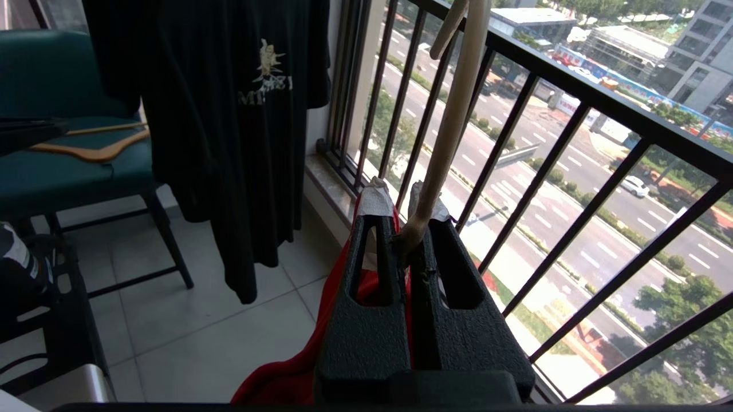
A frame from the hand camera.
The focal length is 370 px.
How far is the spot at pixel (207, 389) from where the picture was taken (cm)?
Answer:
about 110.6 cm
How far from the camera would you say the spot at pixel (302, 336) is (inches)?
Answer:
about 49.7 in
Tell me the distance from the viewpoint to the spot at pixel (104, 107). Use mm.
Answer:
about 1059 mm
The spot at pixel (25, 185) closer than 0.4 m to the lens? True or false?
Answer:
false
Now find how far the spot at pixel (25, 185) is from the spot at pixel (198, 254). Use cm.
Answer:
about 63.2 cm
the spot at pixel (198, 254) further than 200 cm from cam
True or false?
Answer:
false
